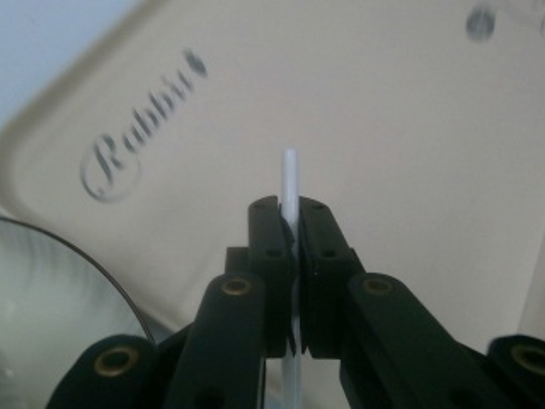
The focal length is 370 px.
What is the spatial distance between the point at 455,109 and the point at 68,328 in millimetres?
233

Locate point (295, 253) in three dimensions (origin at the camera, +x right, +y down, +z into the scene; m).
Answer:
(0.006, 0.012, 0.094)

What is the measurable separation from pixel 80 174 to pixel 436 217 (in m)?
0.18

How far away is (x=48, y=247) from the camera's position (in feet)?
0.45

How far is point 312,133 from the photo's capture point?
0.20m

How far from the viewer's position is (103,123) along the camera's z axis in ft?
0.62

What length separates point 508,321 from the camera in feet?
0.59

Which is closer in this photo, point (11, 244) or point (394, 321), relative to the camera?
point (394, 321)

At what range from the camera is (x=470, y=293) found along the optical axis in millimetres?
181

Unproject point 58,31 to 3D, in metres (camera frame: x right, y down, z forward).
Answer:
(-0.129, -0.104, 0.213)

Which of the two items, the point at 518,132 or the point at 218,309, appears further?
the point at 518,132

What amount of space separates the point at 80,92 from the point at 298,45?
0.430ft

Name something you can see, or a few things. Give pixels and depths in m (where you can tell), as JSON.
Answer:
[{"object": "thin white stick", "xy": [286, 174]}, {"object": "beige tray", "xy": [401, 128], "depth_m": 0.214}]

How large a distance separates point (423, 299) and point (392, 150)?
8.0cm

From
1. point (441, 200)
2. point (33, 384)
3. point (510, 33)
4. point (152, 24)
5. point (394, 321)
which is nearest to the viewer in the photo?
point (394, 321)

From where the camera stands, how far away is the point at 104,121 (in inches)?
7.47

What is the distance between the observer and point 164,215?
0.17m

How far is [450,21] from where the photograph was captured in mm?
256
